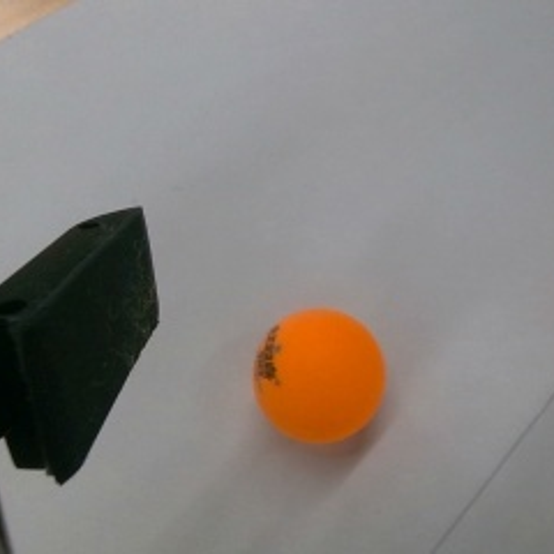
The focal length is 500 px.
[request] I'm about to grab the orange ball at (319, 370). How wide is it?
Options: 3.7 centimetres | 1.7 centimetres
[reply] 3.7 centimetres
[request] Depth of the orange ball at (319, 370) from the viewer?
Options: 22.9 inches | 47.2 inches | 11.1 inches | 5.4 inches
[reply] 5.4 inches
